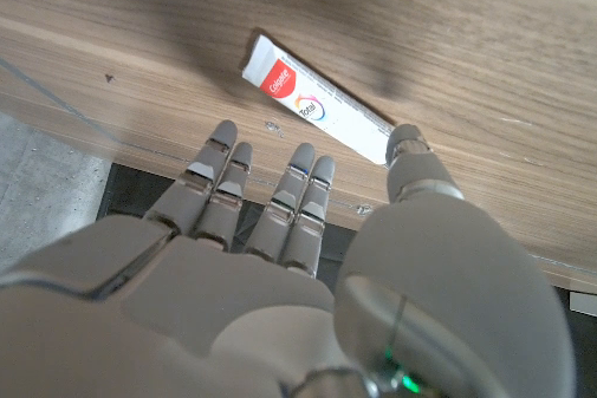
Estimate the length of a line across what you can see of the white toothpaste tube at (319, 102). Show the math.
Actual span ≈ 2.4 cm
Edges: (308, 119), (333, 84)
Apparent span = √((333 − 308)² + (119 − 84)²) = 43 px
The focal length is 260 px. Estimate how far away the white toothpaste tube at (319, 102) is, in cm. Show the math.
Depth = focal length × actual span / apparent span = 260 × 2.4 / 43 = 14.5 cm
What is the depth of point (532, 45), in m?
0.097
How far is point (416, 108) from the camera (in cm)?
14.9
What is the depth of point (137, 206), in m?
0.690
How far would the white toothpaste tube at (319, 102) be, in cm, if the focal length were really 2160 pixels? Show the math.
Depth = focal length × actual span / apparent span = 2160 × 2.4 / 43 = 120.6 cm
